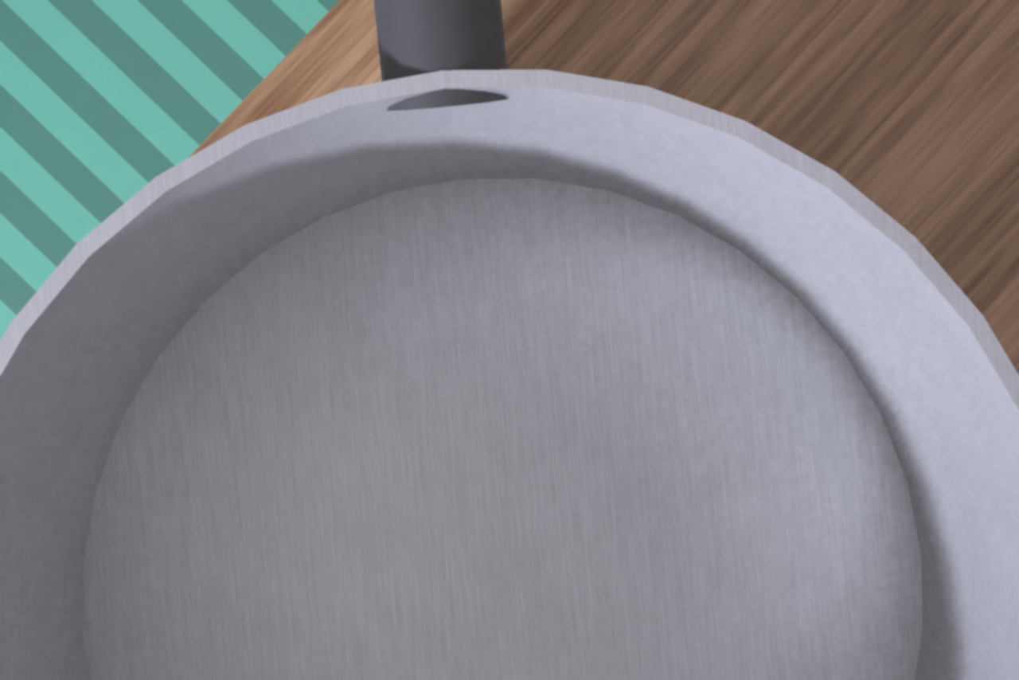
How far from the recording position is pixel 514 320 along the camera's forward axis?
17.51 inches

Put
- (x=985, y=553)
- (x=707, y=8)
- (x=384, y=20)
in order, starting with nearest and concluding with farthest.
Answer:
(x=384, y=20) < (x=985, y=553) < (x=707, y=8)

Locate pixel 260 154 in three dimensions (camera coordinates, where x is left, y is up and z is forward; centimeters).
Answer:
(4.4, 3.3, 34.8)

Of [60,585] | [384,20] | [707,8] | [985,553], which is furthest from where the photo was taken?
[707,8]

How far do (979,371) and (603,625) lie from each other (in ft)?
0.43

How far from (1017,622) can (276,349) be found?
17.3 cm

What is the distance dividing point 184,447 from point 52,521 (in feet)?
0.14

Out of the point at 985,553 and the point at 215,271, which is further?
the point at 215,271

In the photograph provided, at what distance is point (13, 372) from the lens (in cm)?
34.0

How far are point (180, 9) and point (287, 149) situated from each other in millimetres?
1083

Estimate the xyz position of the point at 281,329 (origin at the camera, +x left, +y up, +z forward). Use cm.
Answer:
(5.1, 0.2, 44.5)

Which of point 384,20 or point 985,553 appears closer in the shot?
point 384,20

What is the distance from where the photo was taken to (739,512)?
0.44m

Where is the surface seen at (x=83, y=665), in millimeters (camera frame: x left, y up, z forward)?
(94, -72, 438)

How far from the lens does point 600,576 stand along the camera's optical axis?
44.3 centimetres

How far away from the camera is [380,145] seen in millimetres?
381

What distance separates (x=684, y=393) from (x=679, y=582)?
0.04 m

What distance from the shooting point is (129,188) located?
4.581 ft

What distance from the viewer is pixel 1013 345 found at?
44.9 cm

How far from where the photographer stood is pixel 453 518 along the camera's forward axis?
1.455 feet

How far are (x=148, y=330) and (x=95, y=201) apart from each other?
1.01m

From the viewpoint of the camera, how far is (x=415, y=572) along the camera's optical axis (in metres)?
0.44

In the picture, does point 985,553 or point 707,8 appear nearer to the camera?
point 985,553
